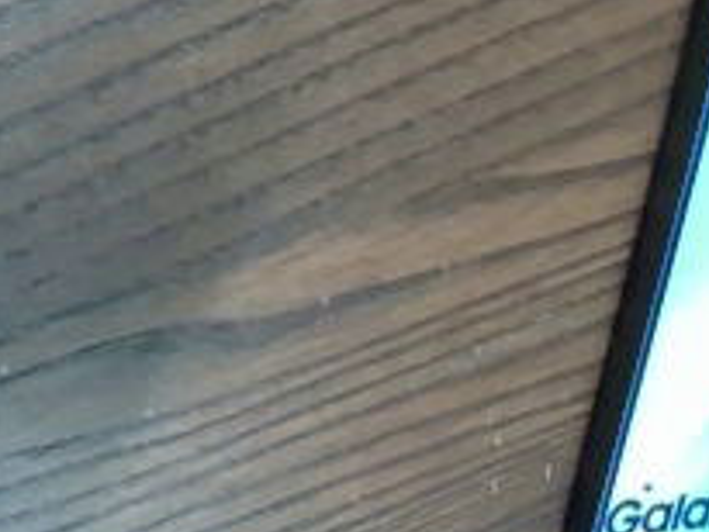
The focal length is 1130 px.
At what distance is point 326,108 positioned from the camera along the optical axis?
0.179 metres

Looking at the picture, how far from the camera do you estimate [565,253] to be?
8.53 inches

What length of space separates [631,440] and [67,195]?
0.126 meters

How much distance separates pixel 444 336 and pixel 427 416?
16 mm

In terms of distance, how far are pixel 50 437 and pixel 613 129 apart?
0.113 meters

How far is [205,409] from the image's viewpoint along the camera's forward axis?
0.187 m

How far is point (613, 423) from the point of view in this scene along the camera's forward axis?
0.232 meters

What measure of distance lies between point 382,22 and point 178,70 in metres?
0.035

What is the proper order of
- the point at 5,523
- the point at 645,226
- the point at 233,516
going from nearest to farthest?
1. the point at 5,523
2. the point at 233,516
3. the point at 645,226

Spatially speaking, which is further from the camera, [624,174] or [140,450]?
[624,174]

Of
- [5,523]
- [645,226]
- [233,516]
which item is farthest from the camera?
[645,226]

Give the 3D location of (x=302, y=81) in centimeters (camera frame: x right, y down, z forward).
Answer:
(-0.8, -2.9, 17.4)

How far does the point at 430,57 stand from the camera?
18.5 centimetres

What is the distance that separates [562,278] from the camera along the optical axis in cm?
21.8

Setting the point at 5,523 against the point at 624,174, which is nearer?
the point at 5,523

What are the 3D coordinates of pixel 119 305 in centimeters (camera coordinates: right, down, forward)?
(-3.6, 0.6, 17.2)

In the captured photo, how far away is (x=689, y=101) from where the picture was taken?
21.3 cm

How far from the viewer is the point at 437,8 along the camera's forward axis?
0.599 feet

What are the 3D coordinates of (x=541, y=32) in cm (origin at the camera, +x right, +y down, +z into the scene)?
(3.1, -4.0, 19.5)

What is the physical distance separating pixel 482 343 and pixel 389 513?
36mm

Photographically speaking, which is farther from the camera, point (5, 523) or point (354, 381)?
point (354, 381)

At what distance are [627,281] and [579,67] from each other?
46 millimetres

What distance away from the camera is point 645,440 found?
23.5 cm
